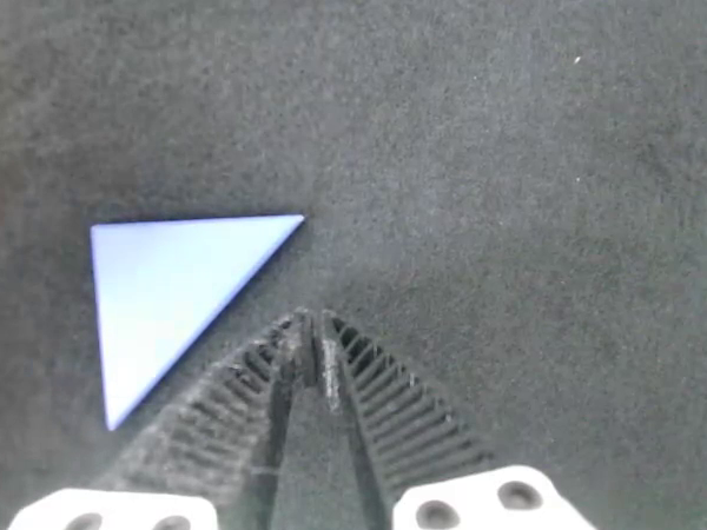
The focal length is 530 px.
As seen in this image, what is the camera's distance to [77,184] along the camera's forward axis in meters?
0.133

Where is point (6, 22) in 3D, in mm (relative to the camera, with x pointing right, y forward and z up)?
(-83, 129, 58)

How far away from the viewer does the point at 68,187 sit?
132mm

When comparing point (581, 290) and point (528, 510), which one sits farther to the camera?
point (581, 290)

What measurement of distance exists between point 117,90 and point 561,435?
5.87 inches

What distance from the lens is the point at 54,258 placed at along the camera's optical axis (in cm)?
13.3

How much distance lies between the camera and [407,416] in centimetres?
9.5

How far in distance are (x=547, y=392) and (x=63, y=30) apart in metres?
0.156

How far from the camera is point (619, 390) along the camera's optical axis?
0.496 feet

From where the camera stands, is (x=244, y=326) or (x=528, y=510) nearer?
(x=528, y=510)

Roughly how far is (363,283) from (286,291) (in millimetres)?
20

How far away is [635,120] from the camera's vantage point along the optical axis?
0.147m

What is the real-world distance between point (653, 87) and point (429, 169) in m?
0.069

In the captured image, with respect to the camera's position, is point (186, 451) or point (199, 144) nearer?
point (186, 451)

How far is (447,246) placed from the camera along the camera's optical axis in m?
0.143

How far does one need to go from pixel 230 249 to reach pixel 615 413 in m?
0.118

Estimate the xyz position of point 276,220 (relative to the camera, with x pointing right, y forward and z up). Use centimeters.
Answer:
(-1.9, 13.4, 1.1)

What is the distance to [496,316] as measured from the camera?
14.6cm

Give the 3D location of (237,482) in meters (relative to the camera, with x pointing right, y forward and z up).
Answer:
(-0.018, 0.083, -0.033)

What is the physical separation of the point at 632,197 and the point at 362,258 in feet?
0.259

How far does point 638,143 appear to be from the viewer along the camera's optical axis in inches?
5.80
